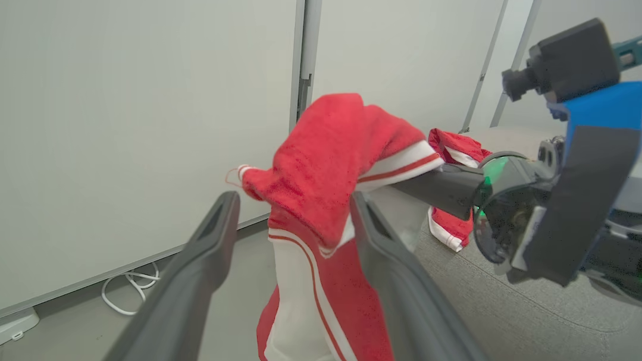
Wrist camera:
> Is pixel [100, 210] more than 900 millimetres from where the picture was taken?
no
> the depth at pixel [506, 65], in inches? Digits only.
51.8
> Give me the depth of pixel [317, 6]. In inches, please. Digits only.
28.2
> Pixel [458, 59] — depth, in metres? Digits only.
1.237
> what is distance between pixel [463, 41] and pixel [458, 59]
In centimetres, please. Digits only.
6.8
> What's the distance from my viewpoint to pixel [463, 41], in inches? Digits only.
47.4
